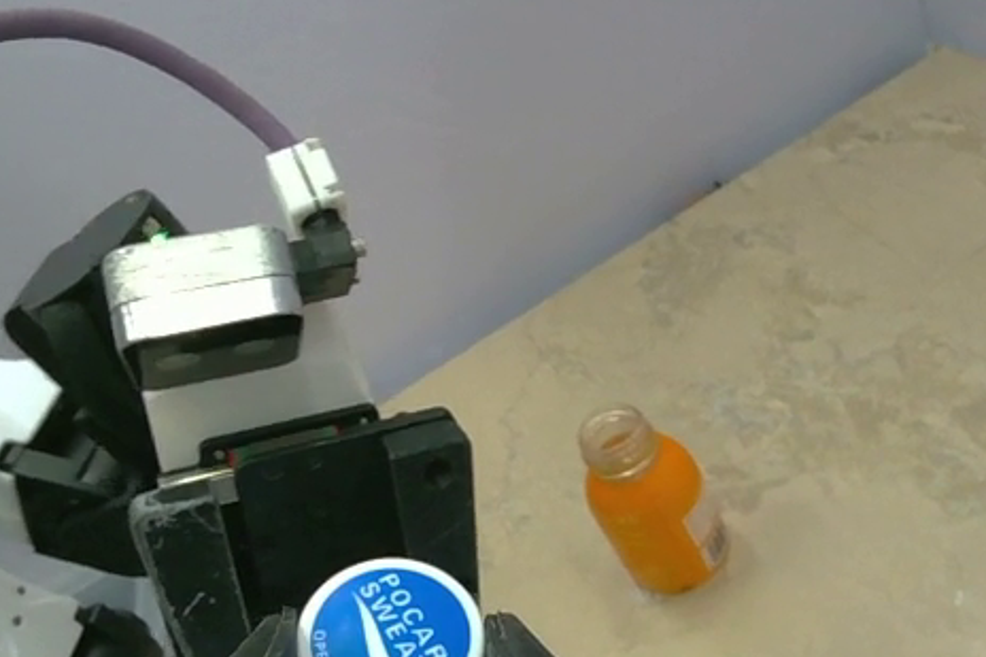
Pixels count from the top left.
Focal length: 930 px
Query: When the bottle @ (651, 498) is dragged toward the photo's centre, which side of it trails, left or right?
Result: right
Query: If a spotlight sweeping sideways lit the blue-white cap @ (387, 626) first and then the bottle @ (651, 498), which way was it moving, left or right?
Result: right
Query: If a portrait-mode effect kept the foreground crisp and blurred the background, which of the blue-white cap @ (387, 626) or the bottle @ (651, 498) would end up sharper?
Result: the blue-white cap
